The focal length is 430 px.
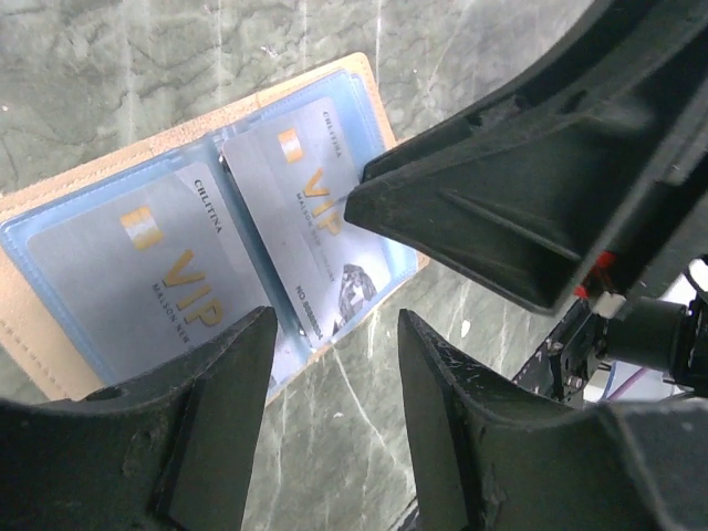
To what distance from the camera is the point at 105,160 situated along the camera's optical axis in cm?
12.5

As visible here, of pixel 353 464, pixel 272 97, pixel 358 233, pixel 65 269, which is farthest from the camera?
pixel 353 464

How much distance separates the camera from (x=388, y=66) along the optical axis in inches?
7.67

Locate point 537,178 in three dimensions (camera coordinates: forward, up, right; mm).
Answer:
(131, 27, 56)

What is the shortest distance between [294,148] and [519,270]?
0.303 ft

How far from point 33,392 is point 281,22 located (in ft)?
0.473

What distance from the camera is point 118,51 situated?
0.123 m

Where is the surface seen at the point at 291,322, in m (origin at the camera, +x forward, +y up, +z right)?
(0.168, -0.021, -0.024)

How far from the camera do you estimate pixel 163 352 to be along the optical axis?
13.6 cm

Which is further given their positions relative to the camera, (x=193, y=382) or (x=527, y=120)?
(x=527, y=120)

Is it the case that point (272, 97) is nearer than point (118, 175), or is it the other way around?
point (118, 175)

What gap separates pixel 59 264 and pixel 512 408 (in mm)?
122

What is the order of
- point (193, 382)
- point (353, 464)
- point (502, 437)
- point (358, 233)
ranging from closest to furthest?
point (502, 437) → point (193, 382) → point (358, 233) → point (353, 464)

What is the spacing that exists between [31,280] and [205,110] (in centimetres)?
7.2

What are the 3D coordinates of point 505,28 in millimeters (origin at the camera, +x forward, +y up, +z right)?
(252, 141, 89)

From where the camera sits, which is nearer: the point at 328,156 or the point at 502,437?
the point at 502,437

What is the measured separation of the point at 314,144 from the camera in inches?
6.62

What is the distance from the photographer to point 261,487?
177 millimetres

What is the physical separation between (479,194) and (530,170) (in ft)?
0.055

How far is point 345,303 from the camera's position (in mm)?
186

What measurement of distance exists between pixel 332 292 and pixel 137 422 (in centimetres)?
12.4

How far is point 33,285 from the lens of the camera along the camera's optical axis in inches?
4.60

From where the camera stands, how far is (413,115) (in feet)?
0.687
